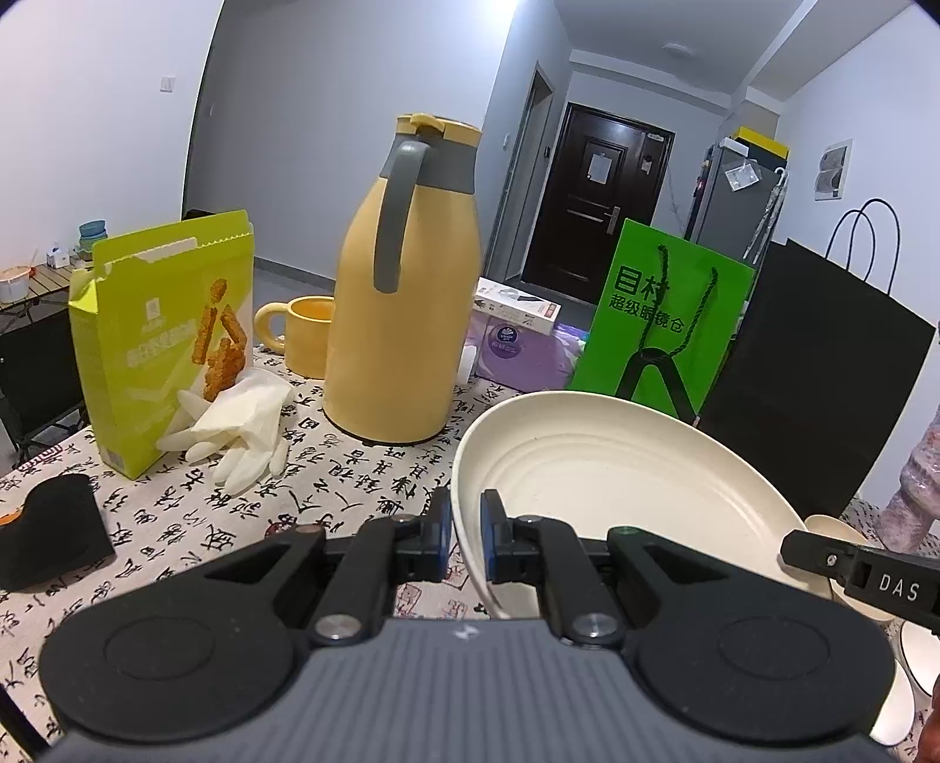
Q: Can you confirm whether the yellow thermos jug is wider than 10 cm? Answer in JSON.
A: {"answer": true}
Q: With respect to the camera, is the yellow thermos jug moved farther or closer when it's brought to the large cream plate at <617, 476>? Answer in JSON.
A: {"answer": "closer"}
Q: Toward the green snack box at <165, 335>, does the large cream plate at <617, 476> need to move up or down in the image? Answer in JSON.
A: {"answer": "up"}
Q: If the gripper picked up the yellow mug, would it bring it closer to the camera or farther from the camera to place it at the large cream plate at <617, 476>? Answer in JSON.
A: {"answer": "closer"}
